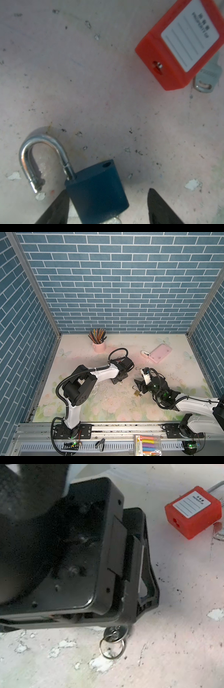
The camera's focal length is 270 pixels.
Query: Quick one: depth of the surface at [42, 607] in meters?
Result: 0.139 m
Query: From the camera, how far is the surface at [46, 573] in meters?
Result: 0.143 m
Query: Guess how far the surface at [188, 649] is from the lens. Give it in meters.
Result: 0.201 m
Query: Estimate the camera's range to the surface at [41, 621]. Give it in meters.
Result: 0.159 m
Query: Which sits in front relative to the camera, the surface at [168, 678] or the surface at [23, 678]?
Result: the surface at [168, 678]
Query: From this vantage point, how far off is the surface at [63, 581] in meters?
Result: 0.137 m
